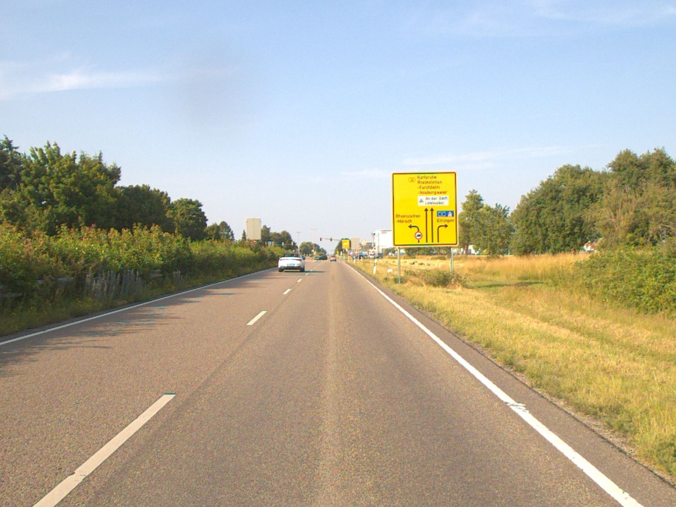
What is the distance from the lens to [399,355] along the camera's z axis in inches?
465

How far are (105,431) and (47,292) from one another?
441 inches

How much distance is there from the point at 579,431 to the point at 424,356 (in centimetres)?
494

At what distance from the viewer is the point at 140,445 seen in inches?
249

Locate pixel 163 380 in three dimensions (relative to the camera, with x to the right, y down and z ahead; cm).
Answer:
(-205, 142, 944)

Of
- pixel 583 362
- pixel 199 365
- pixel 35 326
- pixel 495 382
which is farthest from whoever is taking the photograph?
pixel 35 326

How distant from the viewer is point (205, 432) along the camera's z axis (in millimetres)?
6874

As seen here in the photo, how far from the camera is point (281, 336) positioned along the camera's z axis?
14453 mm

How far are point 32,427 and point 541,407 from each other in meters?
4.75

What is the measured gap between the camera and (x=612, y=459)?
5.96 meters

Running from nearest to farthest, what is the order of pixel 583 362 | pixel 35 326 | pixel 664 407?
pixel 664 407 → pixel 583 362 → pixel 35 326

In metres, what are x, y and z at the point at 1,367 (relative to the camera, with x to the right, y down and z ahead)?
(-4.37, 1.42, 10.50)

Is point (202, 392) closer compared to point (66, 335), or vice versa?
point (202, 392)

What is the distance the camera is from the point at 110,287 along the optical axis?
69.1 ft

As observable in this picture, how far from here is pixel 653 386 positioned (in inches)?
353

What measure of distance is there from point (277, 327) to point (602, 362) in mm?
6783

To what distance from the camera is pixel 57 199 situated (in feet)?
246

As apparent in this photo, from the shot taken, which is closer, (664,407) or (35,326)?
(664,407)

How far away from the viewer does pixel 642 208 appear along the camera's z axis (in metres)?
69.9

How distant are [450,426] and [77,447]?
3.15 meters

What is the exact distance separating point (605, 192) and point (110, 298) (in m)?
66.1

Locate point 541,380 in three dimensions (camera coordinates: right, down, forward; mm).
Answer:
(2502, 1480, 9822)
